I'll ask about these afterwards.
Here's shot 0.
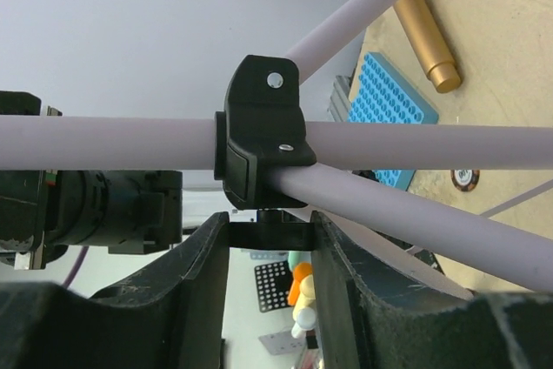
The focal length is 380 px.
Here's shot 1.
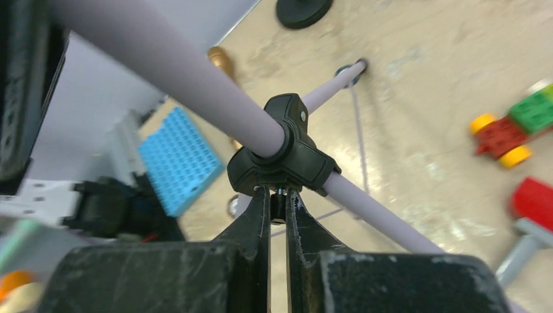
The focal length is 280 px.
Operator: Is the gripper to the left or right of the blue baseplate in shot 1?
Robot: right
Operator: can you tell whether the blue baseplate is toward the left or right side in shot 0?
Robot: right
